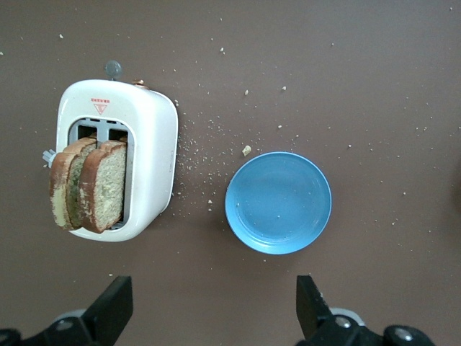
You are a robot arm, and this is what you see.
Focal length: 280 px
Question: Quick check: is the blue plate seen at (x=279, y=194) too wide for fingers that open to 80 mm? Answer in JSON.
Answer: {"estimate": true}

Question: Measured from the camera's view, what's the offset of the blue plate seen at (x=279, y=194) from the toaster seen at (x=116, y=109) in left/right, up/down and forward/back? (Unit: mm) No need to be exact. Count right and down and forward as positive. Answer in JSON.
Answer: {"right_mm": 237, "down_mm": 119, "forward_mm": 177}

